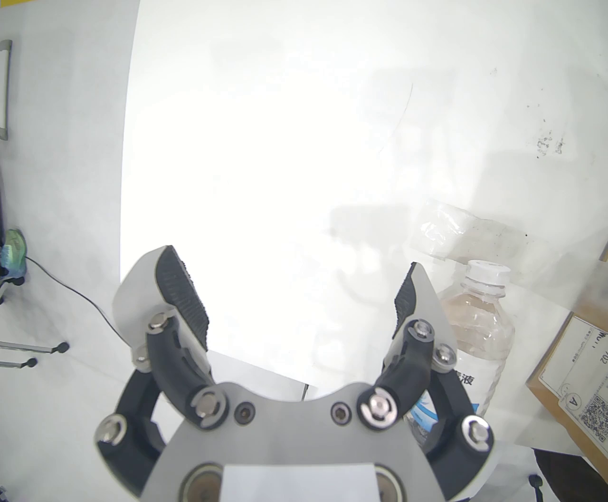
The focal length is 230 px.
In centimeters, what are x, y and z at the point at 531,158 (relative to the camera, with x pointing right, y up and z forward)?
(20.1, 8.1, 17.6)

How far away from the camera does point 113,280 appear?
1075 mm

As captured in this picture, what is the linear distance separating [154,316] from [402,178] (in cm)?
21.1

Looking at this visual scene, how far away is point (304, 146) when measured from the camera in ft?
0.691

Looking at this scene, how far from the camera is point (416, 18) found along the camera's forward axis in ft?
0.553

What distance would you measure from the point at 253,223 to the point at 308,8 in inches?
7.80

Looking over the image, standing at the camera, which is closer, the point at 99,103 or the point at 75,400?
the point at 99,103

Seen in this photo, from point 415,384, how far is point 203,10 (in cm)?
32.6

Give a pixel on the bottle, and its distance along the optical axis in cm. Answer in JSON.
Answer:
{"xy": [480, 322], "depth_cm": 16.7}

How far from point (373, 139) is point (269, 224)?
0.126m

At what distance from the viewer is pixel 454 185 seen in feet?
0.635

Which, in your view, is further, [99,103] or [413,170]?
[99,103]

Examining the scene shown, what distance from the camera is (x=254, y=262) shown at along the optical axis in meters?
0.249

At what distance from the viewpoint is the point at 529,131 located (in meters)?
0.172

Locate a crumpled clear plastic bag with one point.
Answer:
[445,229]

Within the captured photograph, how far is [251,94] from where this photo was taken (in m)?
0.208

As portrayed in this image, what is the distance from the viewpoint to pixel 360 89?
0.625ft

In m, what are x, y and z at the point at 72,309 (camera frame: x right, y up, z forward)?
(-1.242, -0.313, 1.182)

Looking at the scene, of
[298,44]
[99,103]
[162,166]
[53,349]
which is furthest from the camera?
[53,349]
